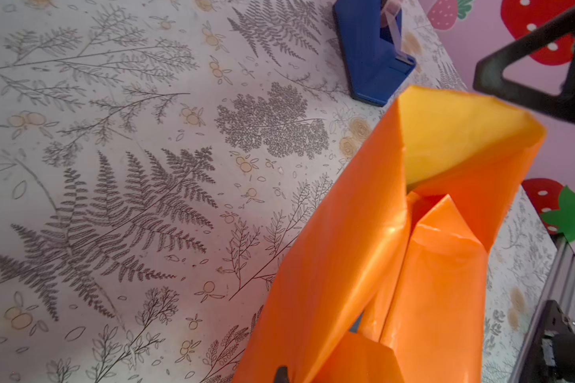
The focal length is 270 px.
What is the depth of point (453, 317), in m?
0.13
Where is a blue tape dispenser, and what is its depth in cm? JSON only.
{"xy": [368, 4], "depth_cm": 32.7}
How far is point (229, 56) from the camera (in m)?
0.27
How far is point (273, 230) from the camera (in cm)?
24.0
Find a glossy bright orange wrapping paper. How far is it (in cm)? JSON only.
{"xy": [389, 254], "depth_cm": 7.8}
